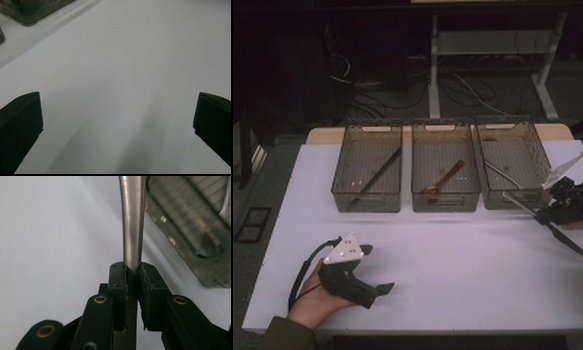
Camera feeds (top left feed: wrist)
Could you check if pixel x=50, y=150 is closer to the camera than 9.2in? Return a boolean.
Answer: true
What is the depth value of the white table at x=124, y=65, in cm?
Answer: 18.1cm
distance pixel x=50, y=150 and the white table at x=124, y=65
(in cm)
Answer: 11.5cm
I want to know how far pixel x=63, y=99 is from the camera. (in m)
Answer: 0.143m
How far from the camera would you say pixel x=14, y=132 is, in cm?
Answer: 6.0cm
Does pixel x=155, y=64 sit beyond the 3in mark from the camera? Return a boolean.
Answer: true
